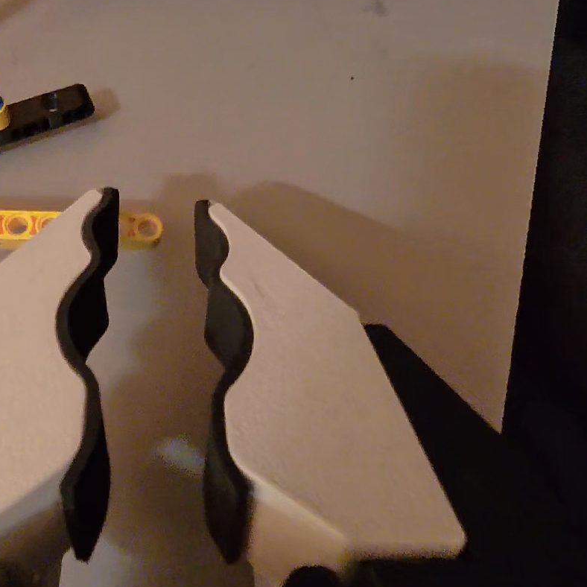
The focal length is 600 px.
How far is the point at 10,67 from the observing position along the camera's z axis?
0.18 metres

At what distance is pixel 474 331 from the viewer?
19.1 centimetres

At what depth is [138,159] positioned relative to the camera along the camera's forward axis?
7.08 inches

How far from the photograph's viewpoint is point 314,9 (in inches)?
8.34

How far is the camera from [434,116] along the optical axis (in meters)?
0.21

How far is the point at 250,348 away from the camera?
9.2 cm

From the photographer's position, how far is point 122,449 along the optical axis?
0.511 feet

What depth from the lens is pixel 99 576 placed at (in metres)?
0.15
